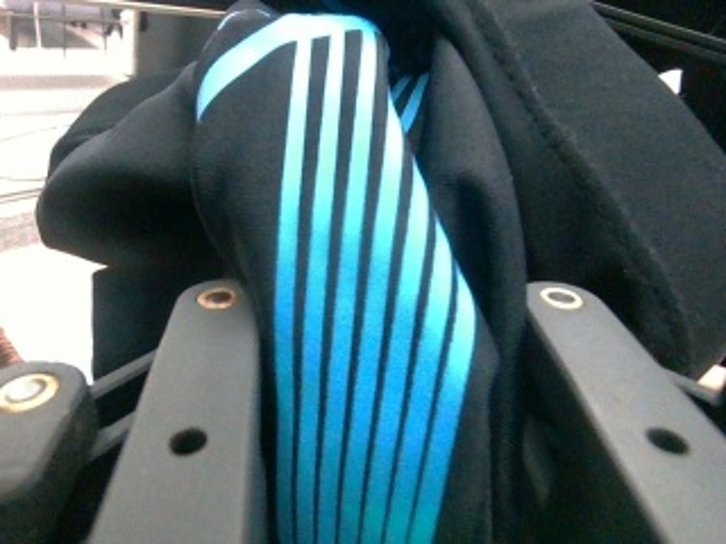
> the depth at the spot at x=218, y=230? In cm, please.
8.2 cm or so.
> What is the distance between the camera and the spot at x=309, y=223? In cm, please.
Maybe 7.3 cm.
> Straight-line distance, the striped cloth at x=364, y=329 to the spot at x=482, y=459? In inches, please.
Estimated: 1.0 in.
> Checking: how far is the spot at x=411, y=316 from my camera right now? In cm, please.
Approximately 7.1 cm.
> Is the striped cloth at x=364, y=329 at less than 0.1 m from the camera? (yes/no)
yes
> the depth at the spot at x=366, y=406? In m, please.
It's 0.072 m away.
